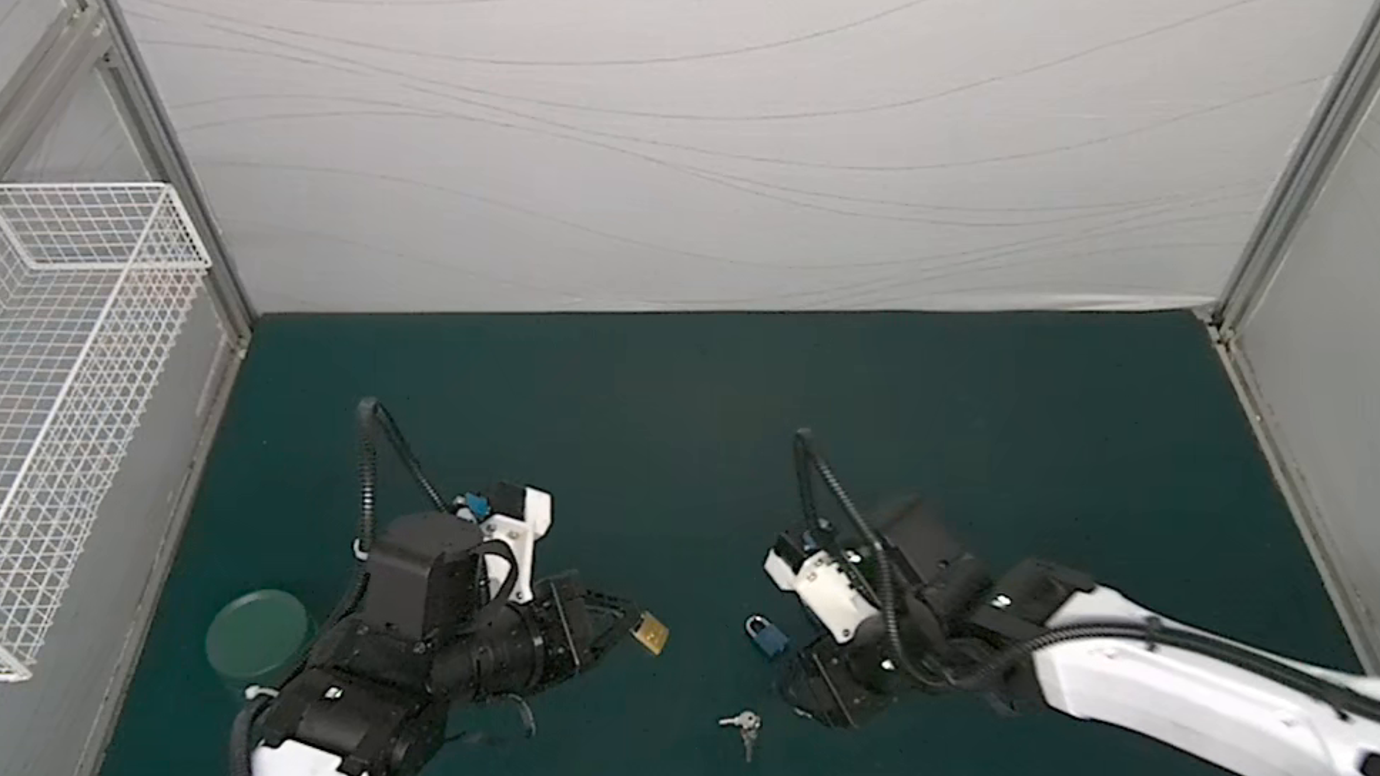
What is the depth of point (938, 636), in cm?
65.5
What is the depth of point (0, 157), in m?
0.799
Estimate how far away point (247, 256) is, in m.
1.191
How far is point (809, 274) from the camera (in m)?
1.247
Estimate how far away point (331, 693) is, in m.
0.581
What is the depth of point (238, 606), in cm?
86.8
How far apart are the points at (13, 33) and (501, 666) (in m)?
0.682
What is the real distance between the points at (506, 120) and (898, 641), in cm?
67.8
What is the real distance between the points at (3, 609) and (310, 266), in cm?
69.0
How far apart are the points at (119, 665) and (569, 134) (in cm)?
68.6
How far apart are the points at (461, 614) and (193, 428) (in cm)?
70.8
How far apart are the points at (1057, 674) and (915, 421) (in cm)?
57.3
